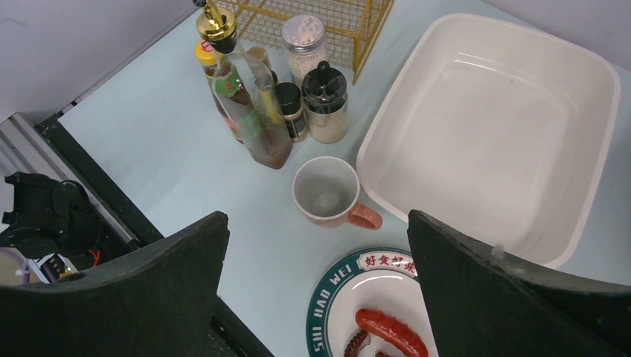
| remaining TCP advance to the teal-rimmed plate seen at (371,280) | 8.5 cm |
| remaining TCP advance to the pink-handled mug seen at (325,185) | 19.8 cm |
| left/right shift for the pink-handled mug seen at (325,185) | right by 1.1 cm |
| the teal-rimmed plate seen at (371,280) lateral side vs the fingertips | right |
